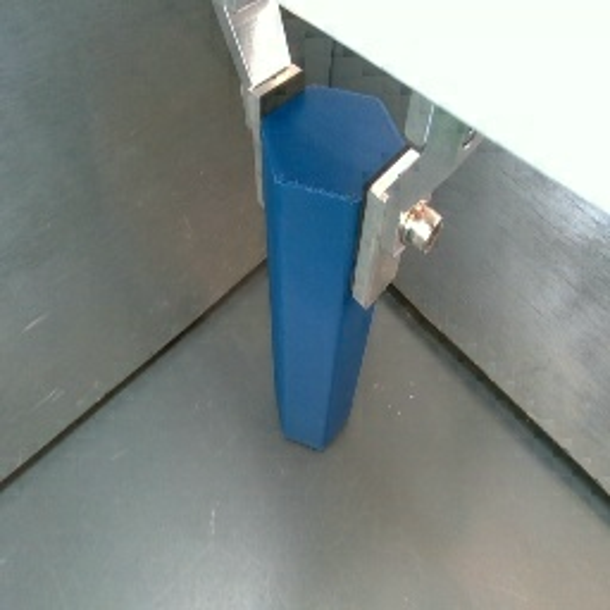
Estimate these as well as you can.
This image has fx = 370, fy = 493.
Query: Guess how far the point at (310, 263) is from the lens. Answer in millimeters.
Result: 142 millimeters.
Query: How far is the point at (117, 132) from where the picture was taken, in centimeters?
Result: 23.0 centimeters.
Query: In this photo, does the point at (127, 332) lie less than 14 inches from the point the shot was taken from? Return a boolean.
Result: True
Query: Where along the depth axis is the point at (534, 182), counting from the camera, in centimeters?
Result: 23.8 centimeters.
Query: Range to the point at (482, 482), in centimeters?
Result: 22.9 centimeters.
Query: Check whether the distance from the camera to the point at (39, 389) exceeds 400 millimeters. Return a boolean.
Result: False
